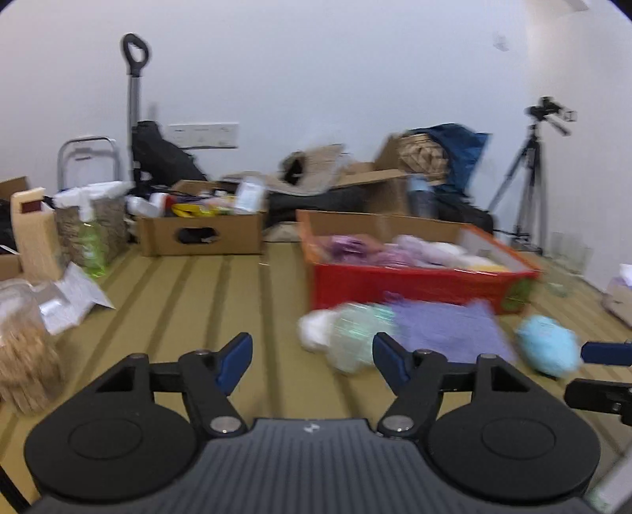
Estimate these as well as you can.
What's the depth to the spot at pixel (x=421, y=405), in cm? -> approx. 6.6 centimeters
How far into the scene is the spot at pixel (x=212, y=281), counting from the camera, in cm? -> approx. 38.9 centimeters
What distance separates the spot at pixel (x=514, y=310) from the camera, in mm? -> approx. 347 millimeters
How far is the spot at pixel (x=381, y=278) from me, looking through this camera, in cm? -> approx. 29.9 centimeters
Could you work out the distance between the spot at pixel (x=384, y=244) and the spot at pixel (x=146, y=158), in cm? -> approx. 68.9 centimeters
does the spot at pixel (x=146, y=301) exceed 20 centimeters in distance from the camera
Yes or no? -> yes
